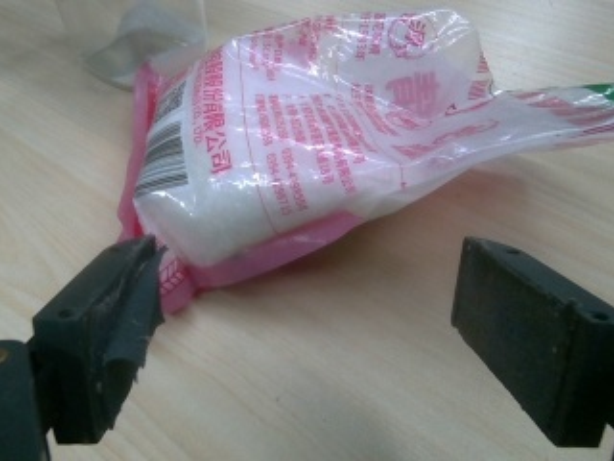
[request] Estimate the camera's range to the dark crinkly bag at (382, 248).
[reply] I can't find the dark crinkly bag in this picture.
[request] Do you have the bag in sight?
[reply] yes
[request] what depth is the surface at (603, 363) at
[reply] about 6.9 cm
